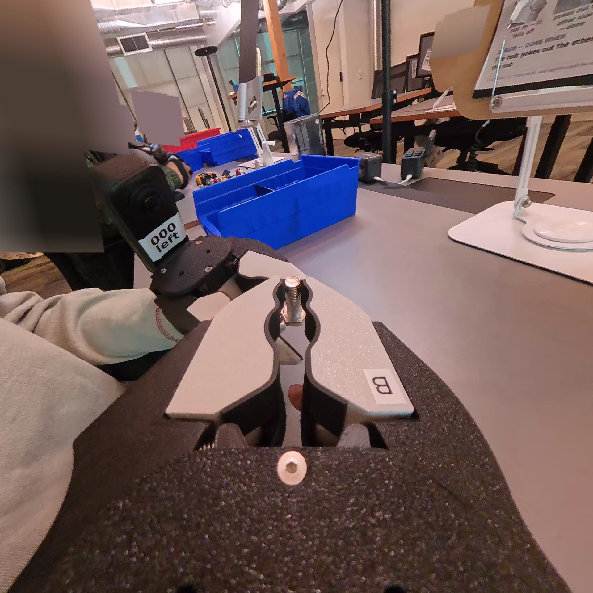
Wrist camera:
Input: For this image, is the surface at (x=490, y=367) less than 390 mm away from the camera? Return JSON.
Output: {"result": true}
Input: What is the depth value of the bolt near (x=292, y=301), in mm? Return JSON.
Output: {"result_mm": 136}
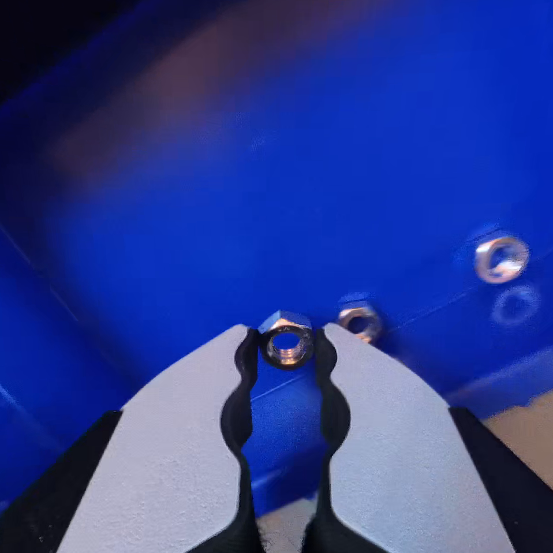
Input: For this image, is the blue bin near (x=269, y=108) less than 110 mm away from the camera? Return JSON.
Output: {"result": false}
Input: What is the depth value of the steel nut near (x=287, y=344), in mm? Return JSON.
Output: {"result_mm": 148}
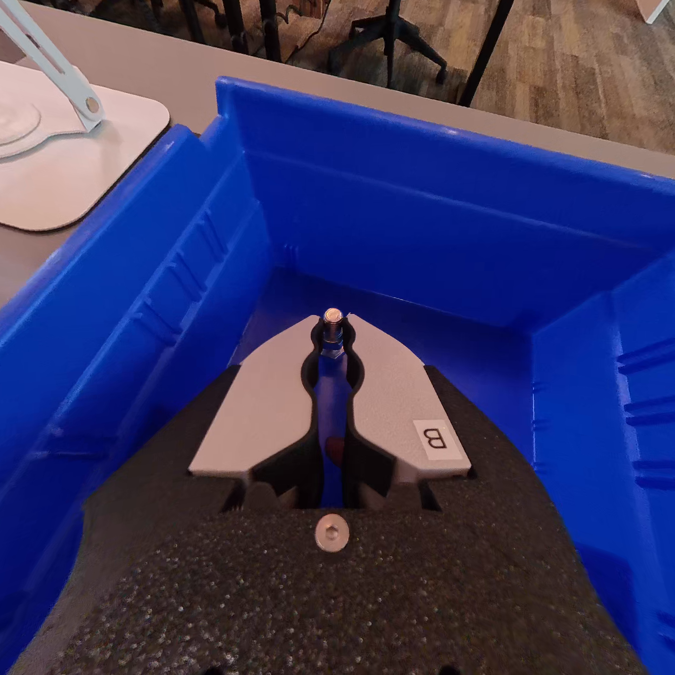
Input: For this image, is the blue bin near (x=402, y=204) less than 200 mm away from the camera? Return JSON.
Output: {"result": true}
Input: What is the depth value of the nut near (x=333, y=334), in mm? Return JSON.
Output: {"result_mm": 139}
